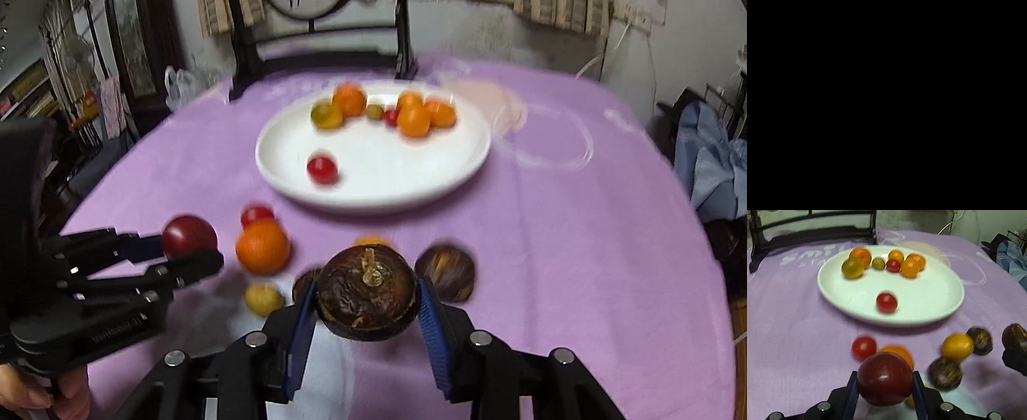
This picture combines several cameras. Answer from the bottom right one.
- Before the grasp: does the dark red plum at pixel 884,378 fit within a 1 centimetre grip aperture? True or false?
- False.
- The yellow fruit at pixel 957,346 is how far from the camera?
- Approximately 19 centimetres.
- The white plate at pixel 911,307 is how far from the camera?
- Approximately 26 centimetres.
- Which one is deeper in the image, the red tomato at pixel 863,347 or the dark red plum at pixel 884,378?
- The red tomato.
